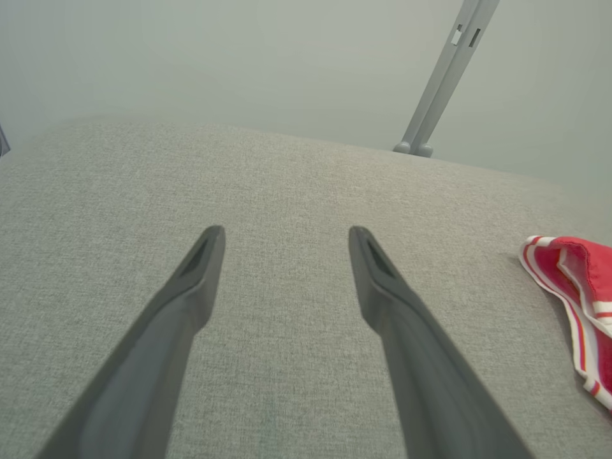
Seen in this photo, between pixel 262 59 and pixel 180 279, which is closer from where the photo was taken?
pixel 180 279

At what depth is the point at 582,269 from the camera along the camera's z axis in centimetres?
25.3

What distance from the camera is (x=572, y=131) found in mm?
792

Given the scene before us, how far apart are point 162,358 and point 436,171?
1.380ft

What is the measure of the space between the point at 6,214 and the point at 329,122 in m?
0.62

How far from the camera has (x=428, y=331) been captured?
0.07 meters

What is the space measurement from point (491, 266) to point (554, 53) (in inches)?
26.02

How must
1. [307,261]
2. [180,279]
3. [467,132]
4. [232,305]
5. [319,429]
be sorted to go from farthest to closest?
[467,132] > [307,261] > [232,305] > [319,429] > [180,279]

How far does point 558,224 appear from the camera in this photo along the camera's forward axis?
0.37m

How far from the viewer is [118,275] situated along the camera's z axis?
202 mm

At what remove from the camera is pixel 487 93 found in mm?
712

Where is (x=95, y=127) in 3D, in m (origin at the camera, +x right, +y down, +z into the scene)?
(-0.252, -0.123, 0.341)

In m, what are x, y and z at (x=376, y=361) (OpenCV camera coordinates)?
(0.044, 0.083, 0.201)

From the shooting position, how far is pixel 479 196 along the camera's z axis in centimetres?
37.9

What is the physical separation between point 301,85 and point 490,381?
24.24 inches

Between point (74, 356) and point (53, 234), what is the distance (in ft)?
0.34

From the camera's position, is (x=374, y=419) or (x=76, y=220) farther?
(x=76, y=220)

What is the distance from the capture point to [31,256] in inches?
7.81

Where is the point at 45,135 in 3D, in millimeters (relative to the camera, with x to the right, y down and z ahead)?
(-301, -109, 321)

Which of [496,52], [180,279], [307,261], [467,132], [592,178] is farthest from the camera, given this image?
[592,178]

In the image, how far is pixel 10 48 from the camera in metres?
0.53

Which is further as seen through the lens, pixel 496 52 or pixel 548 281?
pixel 496 52

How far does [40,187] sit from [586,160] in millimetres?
1168
